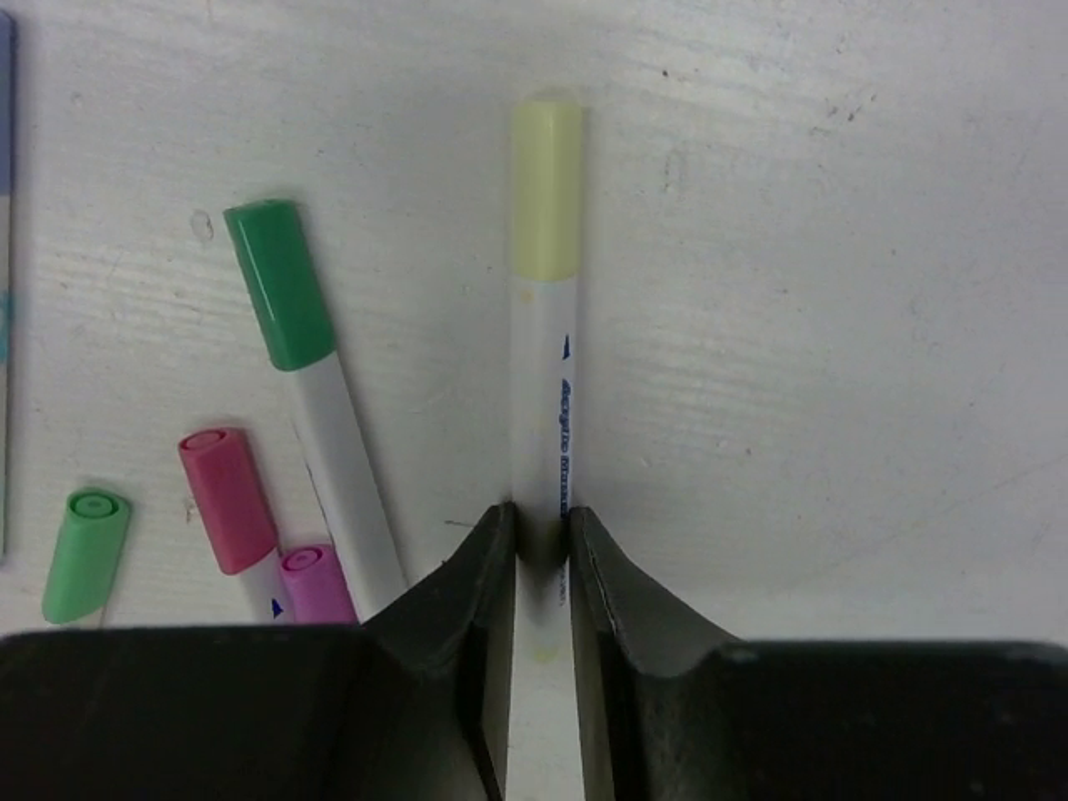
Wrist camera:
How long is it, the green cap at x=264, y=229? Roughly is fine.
3 centimetres
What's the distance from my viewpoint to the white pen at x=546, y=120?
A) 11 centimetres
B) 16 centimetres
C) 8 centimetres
A
